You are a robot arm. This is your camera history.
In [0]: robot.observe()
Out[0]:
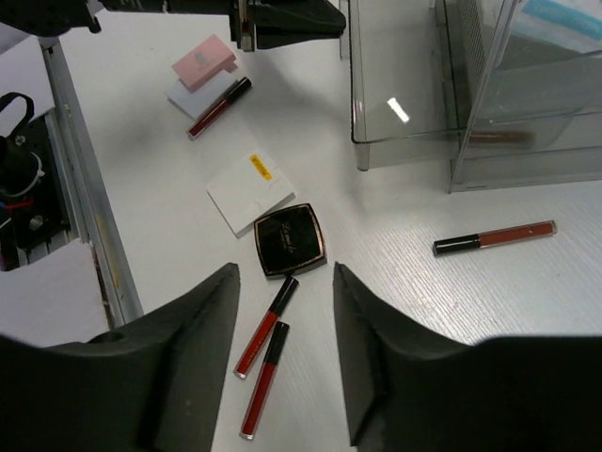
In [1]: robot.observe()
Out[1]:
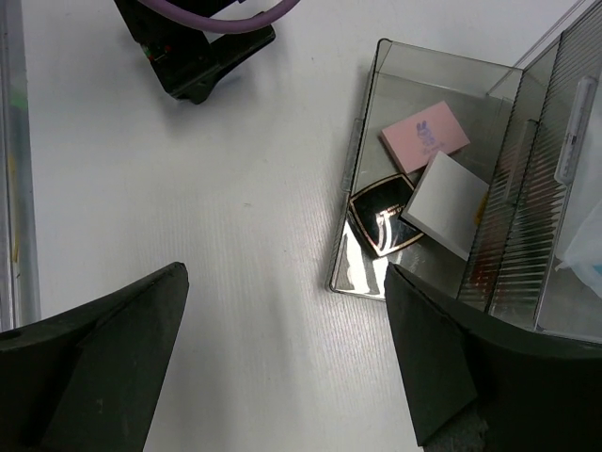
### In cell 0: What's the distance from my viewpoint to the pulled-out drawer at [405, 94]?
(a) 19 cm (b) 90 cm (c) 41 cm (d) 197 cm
c

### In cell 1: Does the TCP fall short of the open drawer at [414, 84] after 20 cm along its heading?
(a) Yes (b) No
a

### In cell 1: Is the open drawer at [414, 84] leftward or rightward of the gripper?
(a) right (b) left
a

